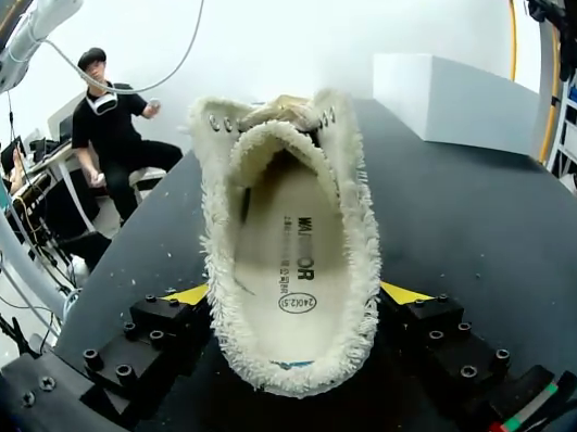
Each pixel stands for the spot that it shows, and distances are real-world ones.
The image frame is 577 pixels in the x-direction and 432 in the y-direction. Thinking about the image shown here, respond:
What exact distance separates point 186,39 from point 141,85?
46.8cm

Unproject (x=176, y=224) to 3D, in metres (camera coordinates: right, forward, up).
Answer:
(-0.102, 0.191, -0.008)

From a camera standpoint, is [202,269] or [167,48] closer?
[202,269]

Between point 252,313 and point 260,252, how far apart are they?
38 millimetres

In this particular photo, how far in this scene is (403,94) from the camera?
36.1 cm

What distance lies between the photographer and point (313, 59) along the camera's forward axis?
3.816ft

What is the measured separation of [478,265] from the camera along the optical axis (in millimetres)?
123

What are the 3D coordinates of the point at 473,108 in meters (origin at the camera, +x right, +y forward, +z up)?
(0.299, 0.252, 0.173)

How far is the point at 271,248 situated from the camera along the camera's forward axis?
0.126m

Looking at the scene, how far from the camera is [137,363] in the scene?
4.6 cm

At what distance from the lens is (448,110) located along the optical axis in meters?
0.266

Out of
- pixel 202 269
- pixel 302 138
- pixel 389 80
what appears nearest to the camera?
pixel 302 138

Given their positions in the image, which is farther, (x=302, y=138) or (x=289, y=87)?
(x=289, y=87)

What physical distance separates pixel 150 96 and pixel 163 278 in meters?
1.728

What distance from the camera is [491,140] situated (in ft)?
0.902

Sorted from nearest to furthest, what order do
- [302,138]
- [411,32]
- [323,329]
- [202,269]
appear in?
[323,329] → [302,138] → [202,269] → [411,32]

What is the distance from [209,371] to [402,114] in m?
0.487

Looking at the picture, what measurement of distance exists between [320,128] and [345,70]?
1.379m

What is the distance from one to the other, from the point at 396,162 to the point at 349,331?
23.6 centimetres

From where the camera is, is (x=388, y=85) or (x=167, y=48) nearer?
(x=388, y=85)

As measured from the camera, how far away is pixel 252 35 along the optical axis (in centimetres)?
107.5

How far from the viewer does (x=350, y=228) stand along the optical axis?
9.5cm

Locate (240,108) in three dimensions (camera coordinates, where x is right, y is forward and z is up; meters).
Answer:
(-0.034, 0.145, 0.075)
